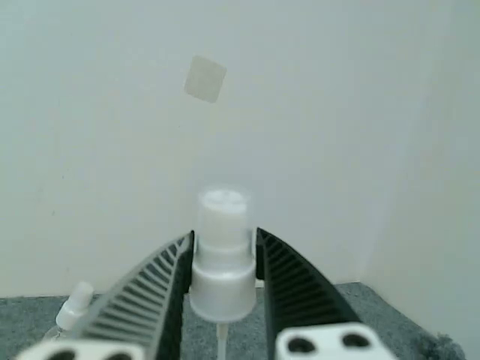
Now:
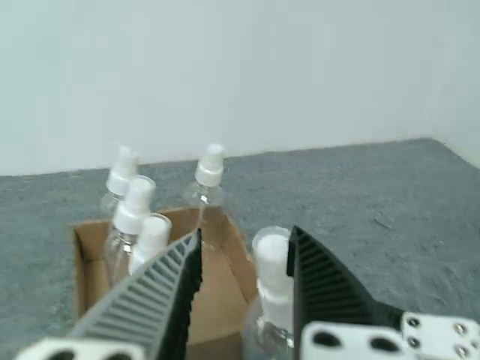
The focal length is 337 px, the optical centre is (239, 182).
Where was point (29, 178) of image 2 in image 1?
out of view
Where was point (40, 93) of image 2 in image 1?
[4, 218]
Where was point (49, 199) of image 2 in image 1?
out of view
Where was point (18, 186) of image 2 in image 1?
out of view
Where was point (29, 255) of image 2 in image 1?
out of view
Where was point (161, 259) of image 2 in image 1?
on the gripper
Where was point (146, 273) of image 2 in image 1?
on the gripper
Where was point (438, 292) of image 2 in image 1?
out of view
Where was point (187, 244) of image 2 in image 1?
on the gripper
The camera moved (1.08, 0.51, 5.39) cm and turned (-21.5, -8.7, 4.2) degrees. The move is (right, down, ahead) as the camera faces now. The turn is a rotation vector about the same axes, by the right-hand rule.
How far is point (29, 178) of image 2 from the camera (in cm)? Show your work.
Match in image 1: out of view, so can't triangulate
Estimated depth ≈ 52.4 cm
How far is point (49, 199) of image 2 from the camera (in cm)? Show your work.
Match in image 1: out of view, so can't triangulate
Estimated depth ≈ 49.0 cm
